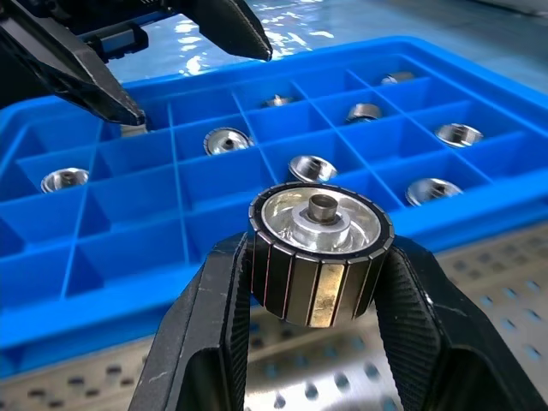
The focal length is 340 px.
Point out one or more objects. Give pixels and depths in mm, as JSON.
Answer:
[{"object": "metal roller", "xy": [322, 247], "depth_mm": 80}]

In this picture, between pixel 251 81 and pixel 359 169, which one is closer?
pixel 359 169

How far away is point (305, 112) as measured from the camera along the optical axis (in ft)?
0.844

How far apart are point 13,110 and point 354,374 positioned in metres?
0.286

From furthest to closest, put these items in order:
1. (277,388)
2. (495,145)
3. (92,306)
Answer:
(495,145) → (277,388) → (92,306)

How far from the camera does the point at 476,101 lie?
0.240m

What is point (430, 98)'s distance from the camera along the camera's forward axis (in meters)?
0.271

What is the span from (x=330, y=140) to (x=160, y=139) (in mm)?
119

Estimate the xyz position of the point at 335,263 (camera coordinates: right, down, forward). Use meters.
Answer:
(0.015, 0.012, 0.074)

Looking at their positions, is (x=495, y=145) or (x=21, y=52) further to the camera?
(x=495, y=145)

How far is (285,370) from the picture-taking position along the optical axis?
155 millimetres

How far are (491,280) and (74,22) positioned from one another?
0.788ft

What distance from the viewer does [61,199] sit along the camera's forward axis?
7.84 inches

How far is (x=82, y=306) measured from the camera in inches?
4.66

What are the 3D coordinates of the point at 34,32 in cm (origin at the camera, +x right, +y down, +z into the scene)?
(-8.6, -6.5, 12.5)

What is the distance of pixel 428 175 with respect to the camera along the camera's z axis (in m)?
0.201

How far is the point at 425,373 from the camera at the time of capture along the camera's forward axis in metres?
0.063
